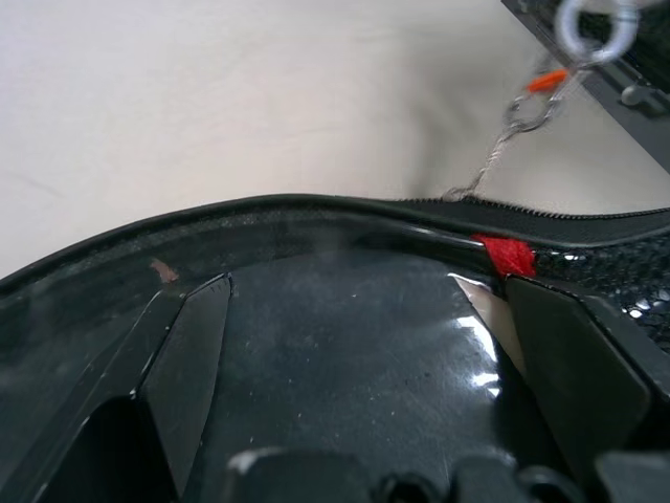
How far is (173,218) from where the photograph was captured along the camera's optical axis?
105mm

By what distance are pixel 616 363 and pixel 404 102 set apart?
0.133 m

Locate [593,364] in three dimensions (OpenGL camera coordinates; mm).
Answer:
(44, -19, -69)

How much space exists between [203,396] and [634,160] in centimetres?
16.9

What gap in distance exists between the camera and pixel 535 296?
0.295 ft

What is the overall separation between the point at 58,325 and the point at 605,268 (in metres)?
0.130

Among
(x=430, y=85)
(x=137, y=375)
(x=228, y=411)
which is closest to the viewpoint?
(x=137, y=375)

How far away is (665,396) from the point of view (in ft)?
0.187

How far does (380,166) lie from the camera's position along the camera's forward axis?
0.478 ft

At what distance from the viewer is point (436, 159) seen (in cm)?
14.9

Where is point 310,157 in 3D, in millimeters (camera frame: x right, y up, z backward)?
(-9, 35, -147)

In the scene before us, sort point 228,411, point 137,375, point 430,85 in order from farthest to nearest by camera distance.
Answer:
point 430,85 > point 228,411 > point 137,375

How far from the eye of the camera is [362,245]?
108 millimetres

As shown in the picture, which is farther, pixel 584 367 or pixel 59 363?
pixel 59 363

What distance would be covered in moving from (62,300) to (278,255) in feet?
0.171

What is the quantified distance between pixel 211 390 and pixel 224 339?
0.014 metres

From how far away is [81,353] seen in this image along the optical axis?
0.306 feet

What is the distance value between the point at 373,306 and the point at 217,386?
0.041 meters

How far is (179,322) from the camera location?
0.071 m

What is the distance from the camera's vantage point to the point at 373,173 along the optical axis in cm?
14.3

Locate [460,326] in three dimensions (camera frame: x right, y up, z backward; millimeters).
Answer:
(30, -17, -100)

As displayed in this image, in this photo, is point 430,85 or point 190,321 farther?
point 430,85

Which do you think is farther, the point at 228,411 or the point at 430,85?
the point at 430,85
